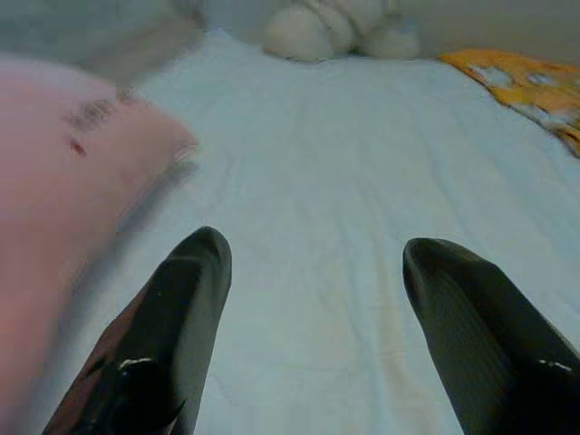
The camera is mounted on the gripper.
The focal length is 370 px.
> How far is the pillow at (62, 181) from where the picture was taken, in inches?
About 9.6 in
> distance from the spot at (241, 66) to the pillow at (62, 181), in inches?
About 26.2 in
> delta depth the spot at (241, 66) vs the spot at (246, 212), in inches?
About 17.3 in
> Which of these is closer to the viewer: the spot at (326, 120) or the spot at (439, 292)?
The spot at (439, 292)
